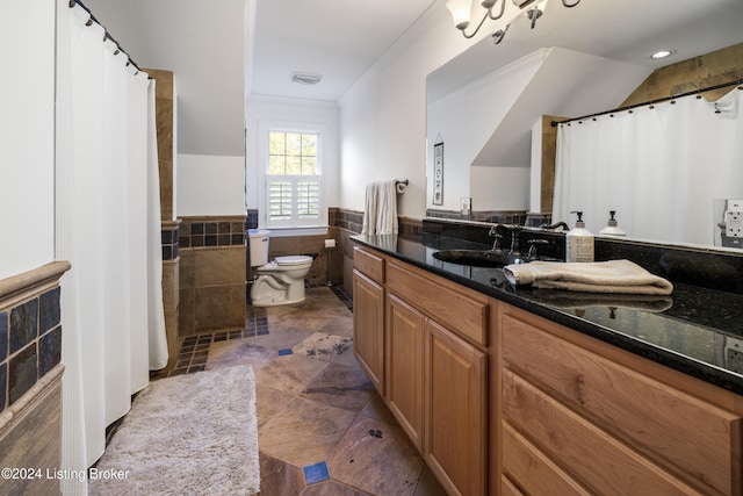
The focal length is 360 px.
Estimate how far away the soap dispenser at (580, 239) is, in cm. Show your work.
Edge pixels: (580, 211), (580, 262)
Real size ≈ 18.1 cm
Size in pixels = 262 - 211 = 51 px
Depth = focal length × real size / size in pixels = 360 × 18.1 / 51 = 127.8 cm
